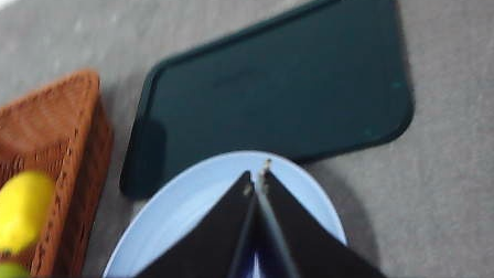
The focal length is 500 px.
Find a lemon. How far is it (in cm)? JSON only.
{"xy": [21, 202], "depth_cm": 42.6}
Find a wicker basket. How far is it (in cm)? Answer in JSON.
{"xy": [55, 130], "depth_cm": 53.0}
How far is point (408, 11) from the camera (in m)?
0.388
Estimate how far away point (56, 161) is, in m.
0.521
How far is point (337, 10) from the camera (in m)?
0.423
